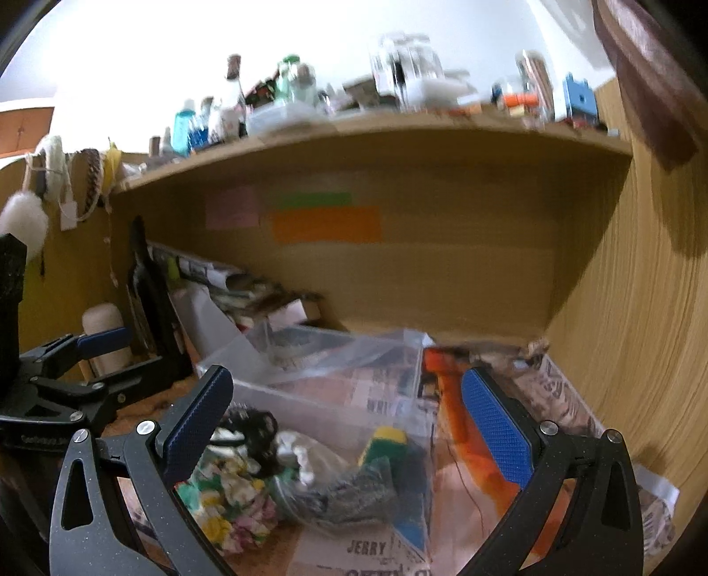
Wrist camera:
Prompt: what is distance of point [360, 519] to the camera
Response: 161 mm

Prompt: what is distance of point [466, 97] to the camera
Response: 215 mm

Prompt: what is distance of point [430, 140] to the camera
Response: 241 mm

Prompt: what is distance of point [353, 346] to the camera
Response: 408 mm

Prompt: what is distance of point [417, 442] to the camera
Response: 275 mm

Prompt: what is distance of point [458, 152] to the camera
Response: 284 mm

